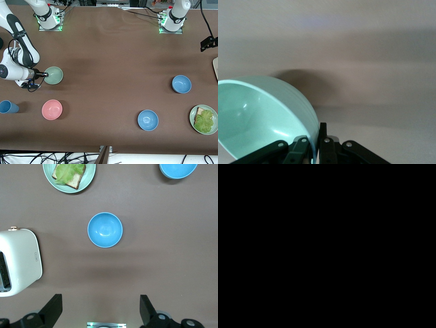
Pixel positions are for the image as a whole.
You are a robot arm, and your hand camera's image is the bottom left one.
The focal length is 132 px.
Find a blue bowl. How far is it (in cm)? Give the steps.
Pixel: (105, 230)
Opposite edges: (87, 230), (122, 230)
Span in pixels = 122 - 87 = 35 px
Physical span: about 13.5 cm
Depth = focal length * physical span / span in pixels = 132 * 13.5 / 35 = 50.9 cm
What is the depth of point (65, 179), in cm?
49.4
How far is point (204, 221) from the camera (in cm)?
53.4
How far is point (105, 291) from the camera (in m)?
0.617
